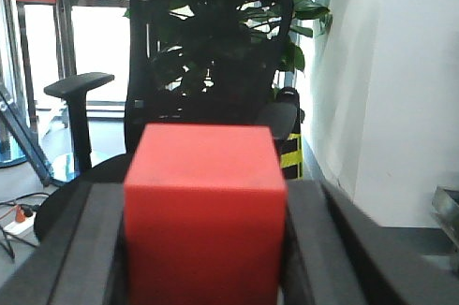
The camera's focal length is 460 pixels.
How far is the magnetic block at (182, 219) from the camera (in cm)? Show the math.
True size ≈ 2.9 cm
Edge pixels: (124, 218), (283, 223)
Size in the image = √((283 − 124)² + (223 − 218)²) = 159 px
Distance = focal length × true size ÷ size in the image = 460 × 2.9 ÷ 159 = 8.4 cm
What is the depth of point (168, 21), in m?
1.319
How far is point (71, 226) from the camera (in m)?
0.086
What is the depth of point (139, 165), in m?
0.090
